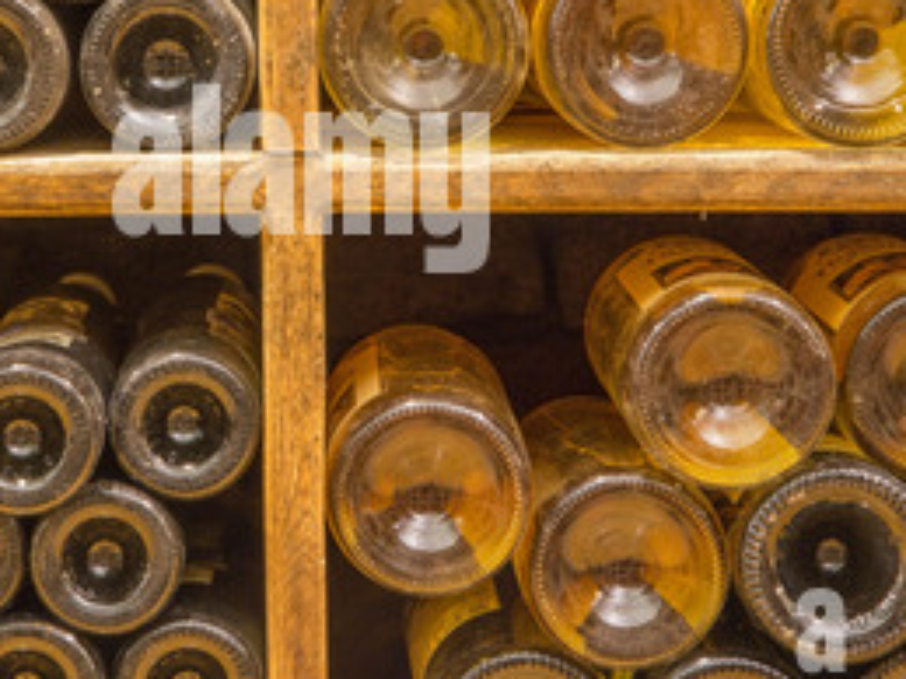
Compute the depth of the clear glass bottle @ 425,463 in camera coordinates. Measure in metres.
Close to 0.669 metres.
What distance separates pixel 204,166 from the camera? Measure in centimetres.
That's 64.6 centimetres.
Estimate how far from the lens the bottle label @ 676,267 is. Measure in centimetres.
The bottle label @ 676,267 sits about 70.2 centimetres away.
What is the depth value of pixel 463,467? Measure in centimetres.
Approximately 66.5 centimetres.
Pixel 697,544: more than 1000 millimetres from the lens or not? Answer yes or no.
no
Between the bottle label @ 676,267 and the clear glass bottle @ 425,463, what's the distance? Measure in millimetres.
Just about 127 millimetres.
